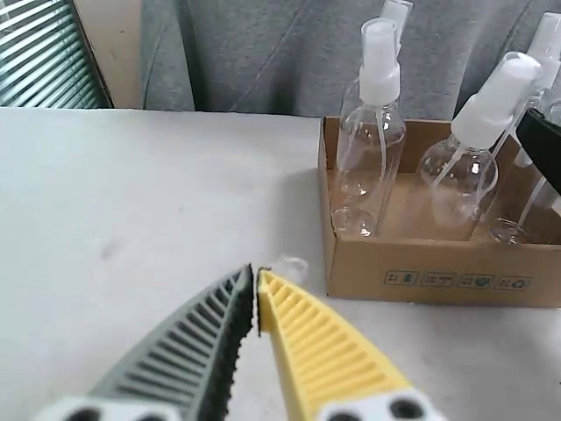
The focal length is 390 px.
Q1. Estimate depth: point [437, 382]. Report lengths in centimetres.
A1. About 21.5 cm

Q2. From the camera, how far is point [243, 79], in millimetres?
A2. About 449 mm

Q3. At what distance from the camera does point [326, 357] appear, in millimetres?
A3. About 94 mm

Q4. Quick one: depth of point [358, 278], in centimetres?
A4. About 24.1 cm

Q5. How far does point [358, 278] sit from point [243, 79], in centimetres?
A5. About 29.6 cm

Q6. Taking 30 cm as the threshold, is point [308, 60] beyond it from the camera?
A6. Yes

